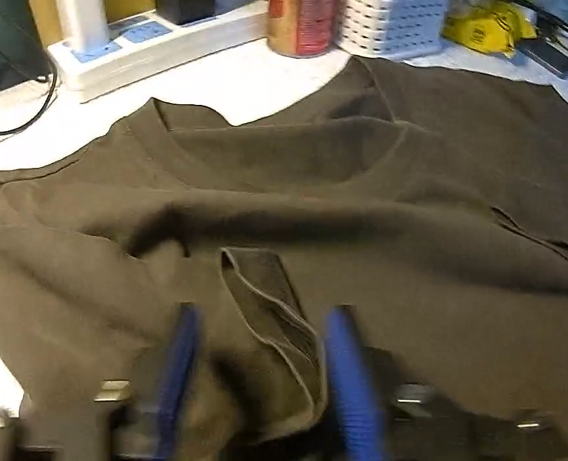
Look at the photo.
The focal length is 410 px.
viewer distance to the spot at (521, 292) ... 6.9 in
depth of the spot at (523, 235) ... 7.1 in
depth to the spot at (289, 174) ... 8.2 in
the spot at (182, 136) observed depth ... 8.3 in
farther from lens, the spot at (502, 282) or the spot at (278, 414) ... The spot at (502, 282)
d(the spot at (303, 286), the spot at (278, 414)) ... 2.2 in
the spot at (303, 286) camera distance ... 6.7 in
